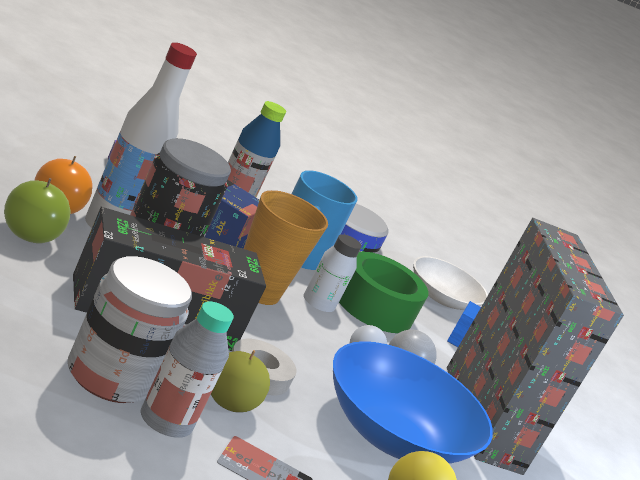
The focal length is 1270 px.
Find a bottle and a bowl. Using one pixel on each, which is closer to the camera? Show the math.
Bottle: pixel (188, 372), depth ≈ 113.0 cm
Bowl: pixel (408, 403), depth ≈ 138.3 cm
Depths: 113.0 < 138.3
Closer to the camera: bottle
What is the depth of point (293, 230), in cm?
140.5
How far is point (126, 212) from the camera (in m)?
1.427
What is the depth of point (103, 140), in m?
1.664
